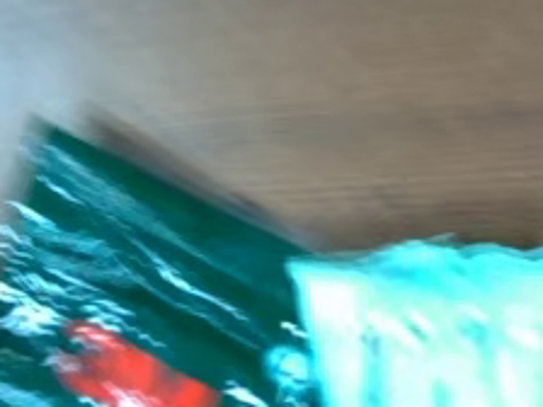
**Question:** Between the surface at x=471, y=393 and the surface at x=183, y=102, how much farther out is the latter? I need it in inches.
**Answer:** 1.5 inches.

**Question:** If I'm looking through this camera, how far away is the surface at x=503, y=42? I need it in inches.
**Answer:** 9.9 inches.

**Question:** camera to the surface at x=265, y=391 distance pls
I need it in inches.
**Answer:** 10.7 inches.

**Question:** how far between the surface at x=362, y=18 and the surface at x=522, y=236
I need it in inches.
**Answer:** 3.4 inches.

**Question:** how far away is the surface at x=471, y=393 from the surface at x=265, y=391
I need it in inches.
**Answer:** 2.8 inches.

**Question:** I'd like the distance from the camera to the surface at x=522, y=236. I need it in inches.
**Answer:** 10.1 inches.

